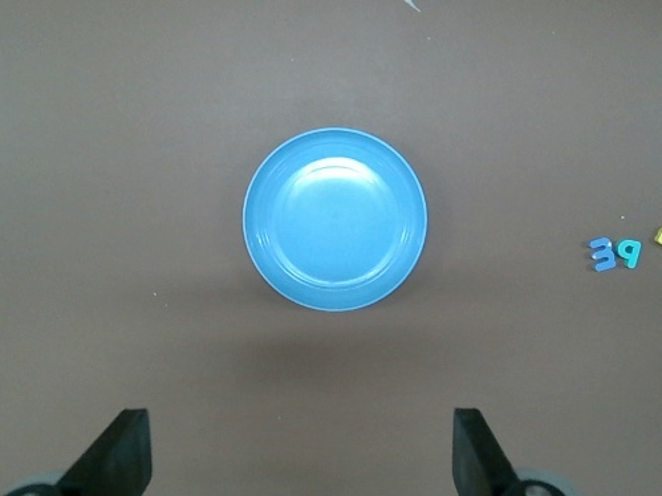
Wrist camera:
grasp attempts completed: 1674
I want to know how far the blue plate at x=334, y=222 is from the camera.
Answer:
0.567 metres
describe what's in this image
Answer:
A top-down view of a blue plate on a grey-brown surface, with a few small colourful character-shaped pieces at the right edge and two dark gripper fingers at the bottom.
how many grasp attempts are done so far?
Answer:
1674 grasp attempts have been completed.
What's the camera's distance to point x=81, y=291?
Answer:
0.587 metres
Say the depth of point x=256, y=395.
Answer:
0.604 metres
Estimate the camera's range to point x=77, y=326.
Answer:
0.593 metres
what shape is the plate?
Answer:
round, like a disc
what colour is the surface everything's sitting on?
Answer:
The surface is a dull grey-brown.
